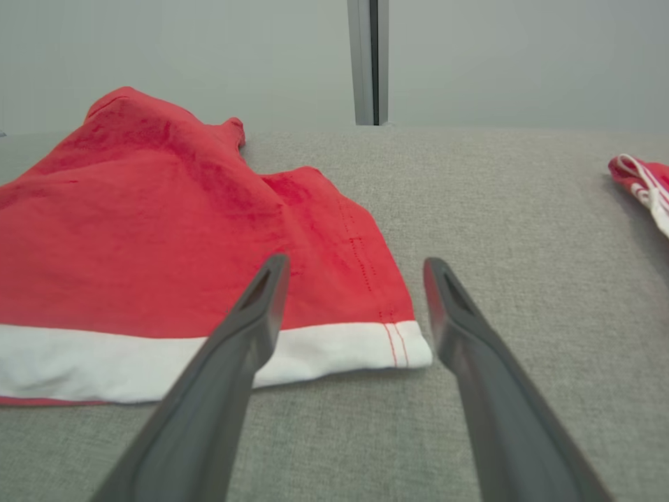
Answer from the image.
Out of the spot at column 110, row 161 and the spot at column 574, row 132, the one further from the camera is the spot at column 574, row 132.
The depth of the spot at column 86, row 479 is 5 inches.
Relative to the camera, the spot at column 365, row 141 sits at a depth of 13 inches.
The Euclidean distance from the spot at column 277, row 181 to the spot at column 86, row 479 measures 7 inches.
